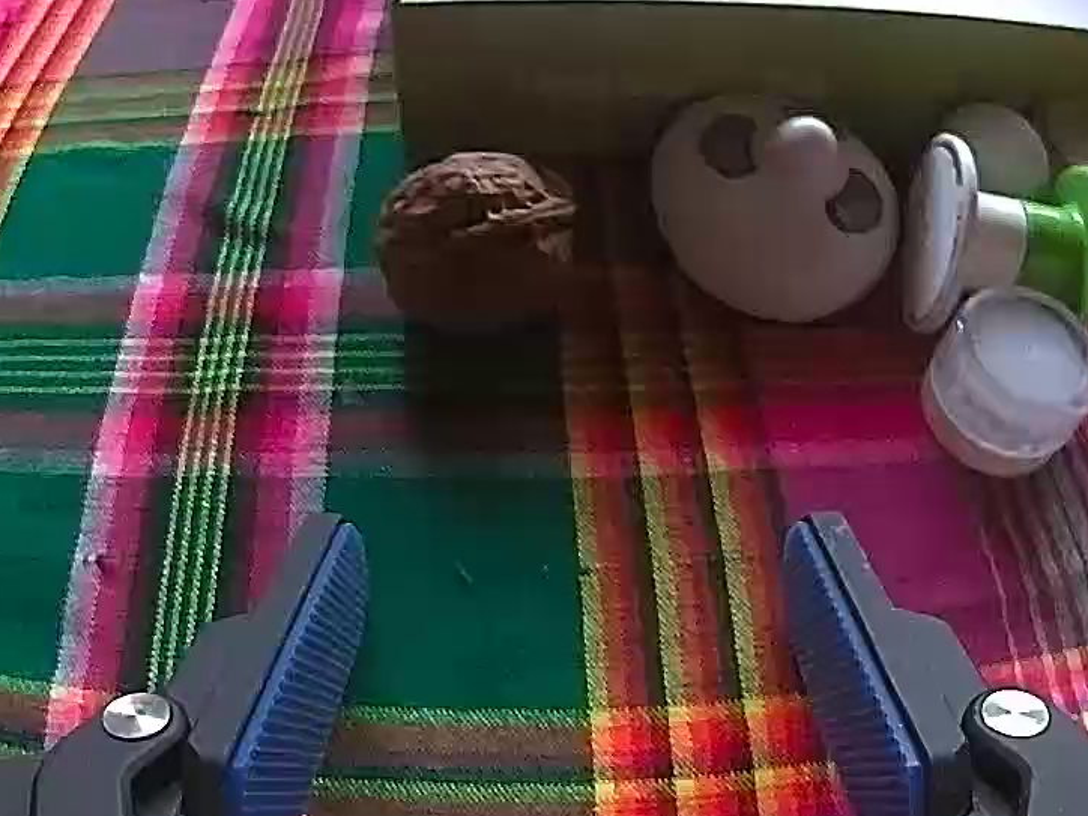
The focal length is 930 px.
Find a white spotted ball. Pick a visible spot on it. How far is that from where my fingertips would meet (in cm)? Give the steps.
Where the fingertips would meet: at (570, 539), depth ~ 13.1 cm
White spotted ball: at (774, 208), depth ~ 15.0 cm
Ahead = object depth - fingertip depth = 15.0 - 13.1 = 1.9 cm
Right of the fingertips ~ 3.4 cm
Down from the fingertips ~ -5.0 cm
Total distance = sqrt(ahead**2 + right**2 + down**2) = sqrt(1.9**2 + 3.4**2 + (-5.0)**2) = 6.3 cm
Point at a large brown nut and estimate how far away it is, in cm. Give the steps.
Position in the image: (475, 232)
Edges: (379, 243), (573, 243)
Size in the image = 573 - 379 = 194 px
Real size ~ 3.0 cm
Distance = focal length * real size / size in the image = 930 * 3.0 / 194 = 14.4 cm
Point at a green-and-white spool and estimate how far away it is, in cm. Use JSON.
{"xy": [1016, 224], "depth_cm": 14.1}
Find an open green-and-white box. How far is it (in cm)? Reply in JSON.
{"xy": [722, 59], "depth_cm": 16.3}
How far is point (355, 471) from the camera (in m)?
0.13
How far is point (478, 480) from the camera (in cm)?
13.5
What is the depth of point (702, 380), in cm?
14.8
